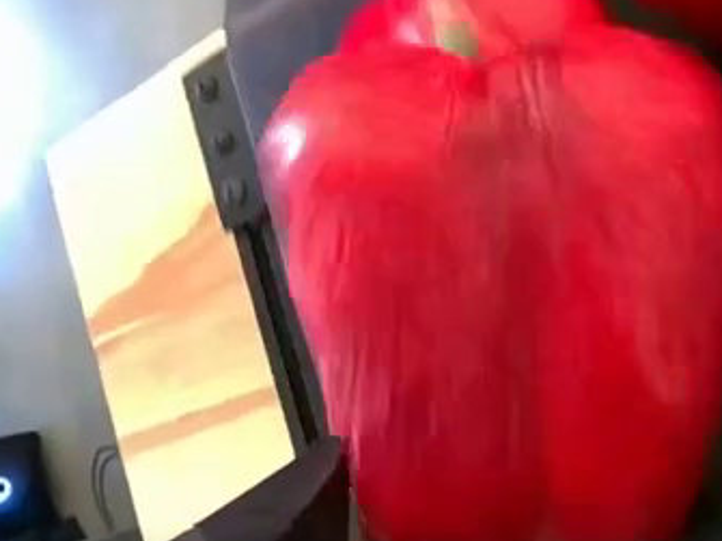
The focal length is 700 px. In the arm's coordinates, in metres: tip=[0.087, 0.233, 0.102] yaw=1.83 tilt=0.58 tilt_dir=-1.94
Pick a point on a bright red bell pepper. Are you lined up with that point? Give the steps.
Bright red bell pepper: at (516, 296)
Where the gripper would land: (497, 469)
Gap right in the picture ≈ 0.010 m
Gap up in the picture ≈ 0.026 m
Picture right, in the arm's axes = (cos(yaw), sin(yaw)) = (cos(1.83), sin(1.83)) = (-0.256, 0.967)
Picture up, in the arm's axes = (-sin(yaw), cos(yaw)) = (-0.967, -0.256)
Move = gap right × picture right + gap up × picture up = 0.010 × (-0.256, 0.967) + 0.026 × (-0.967, -0.256) = (-0.028, 0.003) m
New position = tip + move = (0.087, 0.233) + (-0.028, 0.003) = (0.059, 0.236) m
Length of the move = √((-0.028)² + 0.003²) = 0.028 m
Lined up (within 0.02 m)? 0.028 ≥ 0.02, so no
